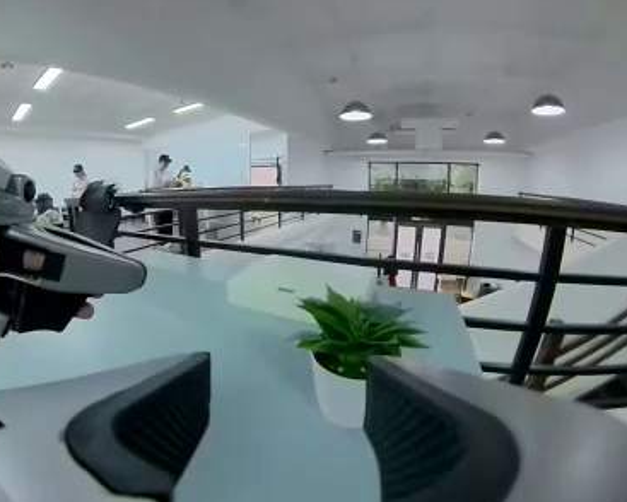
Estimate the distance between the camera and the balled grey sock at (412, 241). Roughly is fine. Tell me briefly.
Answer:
There isn't a balled grey sock in this view.
Could you check which is nearer to the camera, point (111, 74) or point (144, 350)? Tell me briefly.
Answer:
Should be point (144, 350).
